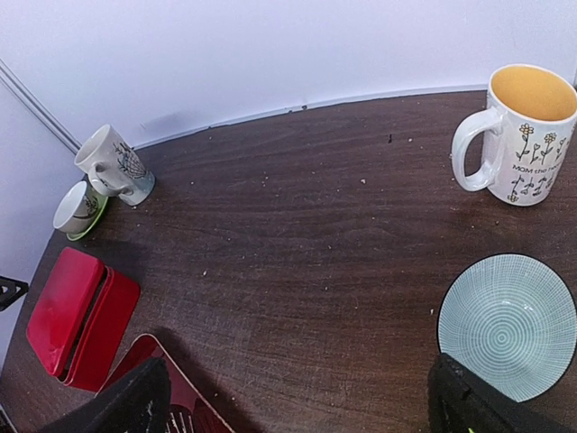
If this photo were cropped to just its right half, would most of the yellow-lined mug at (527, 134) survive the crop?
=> yes
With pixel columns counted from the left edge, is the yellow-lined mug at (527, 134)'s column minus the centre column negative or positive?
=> positive
